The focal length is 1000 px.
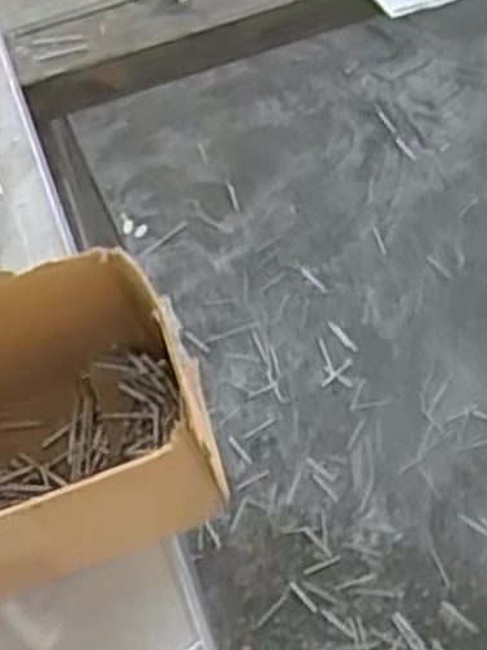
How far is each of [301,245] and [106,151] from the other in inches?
13.86

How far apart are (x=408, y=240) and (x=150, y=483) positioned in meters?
0.958

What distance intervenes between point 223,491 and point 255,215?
0.921 meters

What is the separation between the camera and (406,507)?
1.288 metres

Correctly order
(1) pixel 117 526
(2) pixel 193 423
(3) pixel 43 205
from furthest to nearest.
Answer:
(3) pixel 43 205 → (1) pixel 117 526 → (2) pixel 193 423

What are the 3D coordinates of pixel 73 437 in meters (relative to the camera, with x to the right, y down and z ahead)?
(-0.112, 0.073, 0.682)

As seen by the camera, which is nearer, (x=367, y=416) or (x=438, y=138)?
(x=367, y=416)

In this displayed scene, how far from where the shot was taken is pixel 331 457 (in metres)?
1.333

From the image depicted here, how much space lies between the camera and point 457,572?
1.244 metres

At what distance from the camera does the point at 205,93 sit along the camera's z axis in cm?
157.4

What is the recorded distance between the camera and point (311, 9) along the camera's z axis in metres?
0.924

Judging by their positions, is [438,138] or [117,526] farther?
[438,138]

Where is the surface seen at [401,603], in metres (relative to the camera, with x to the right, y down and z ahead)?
(0.192, 0.334, 1.233)

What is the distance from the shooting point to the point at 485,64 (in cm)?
156.7

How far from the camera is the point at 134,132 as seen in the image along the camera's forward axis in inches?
61.33

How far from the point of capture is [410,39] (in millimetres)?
1585

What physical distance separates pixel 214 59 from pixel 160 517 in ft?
1.598

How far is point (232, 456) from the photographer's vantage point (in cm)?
134.6

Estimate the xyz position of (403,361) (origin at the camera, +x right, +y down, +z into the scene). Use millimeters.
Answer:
(219, 49, 1374)

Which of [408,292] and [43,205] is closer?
[43,205]

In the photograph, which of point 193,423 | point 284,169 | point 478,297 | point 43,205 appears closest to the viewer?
point 193,423

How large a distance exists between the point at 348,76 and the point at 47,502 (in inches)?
46.76

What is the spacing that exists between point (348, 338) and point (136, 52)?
603 mm
